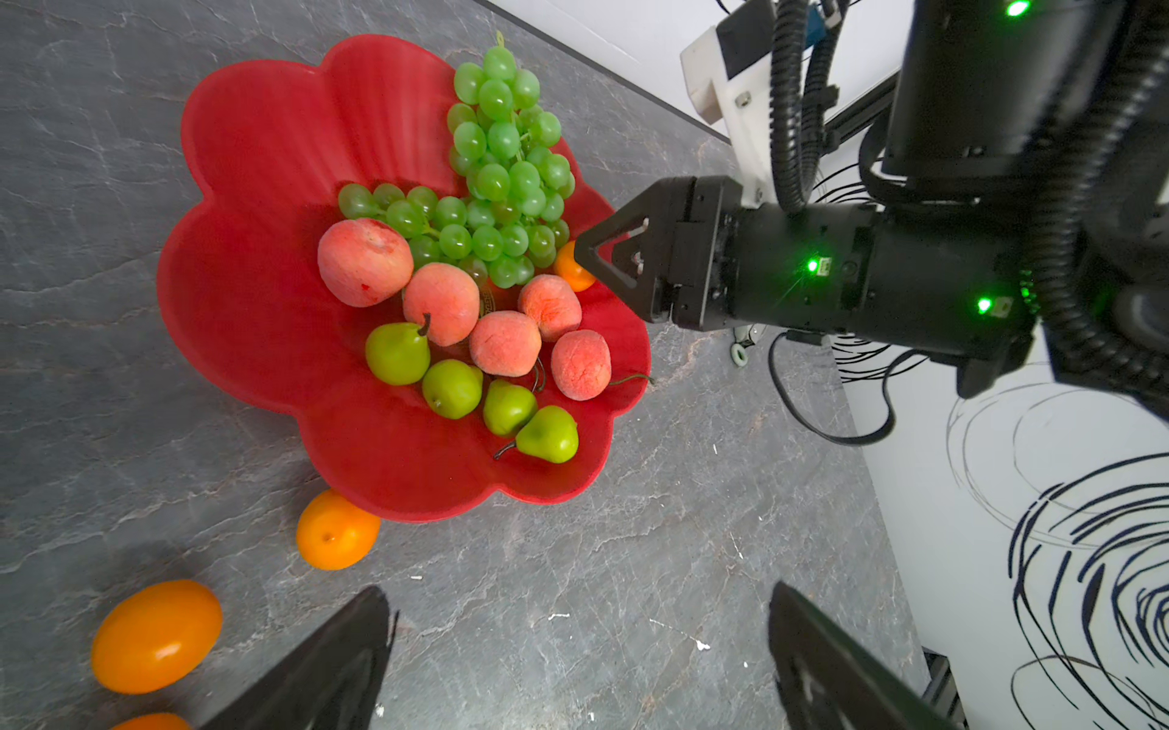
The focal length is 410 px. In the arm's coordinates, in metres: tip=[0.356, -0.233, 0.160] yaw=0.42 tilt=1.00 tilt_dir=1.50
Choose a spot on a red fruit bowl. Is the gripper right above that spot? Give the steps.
Red fruit bowl: pixel (290, 130)
Spot straight below the gripper: (403, 567)
Error right in the picture ≈ -0.090 m
Error up in the picture ≈ 0.189 m
Picture right, in the arm's axes = (cos(yaw), sin(yaw)) = (cos(0.42), sin(0.42)) = (0.913, 0.408)
Picture up, in the arm's axes = (-sin(yaw), cos(yaw)) = (-0.408, 0.913)
Move = error right · picture right + error up · picture up = -0.090 · (0.913, 0.408) + 0.189 · (-0.408, 0.913) = (-0.159, 0.136) m
Target = tip + move = (0.356, -0.233) + (-0.159, 0.136) = (0.197, -0.097) m
Distance to move = √((-0.159)² + 0.136²) = 0.209 m
Lined up (within 0.02 m)? 0.209 ≥ 0.02, so no
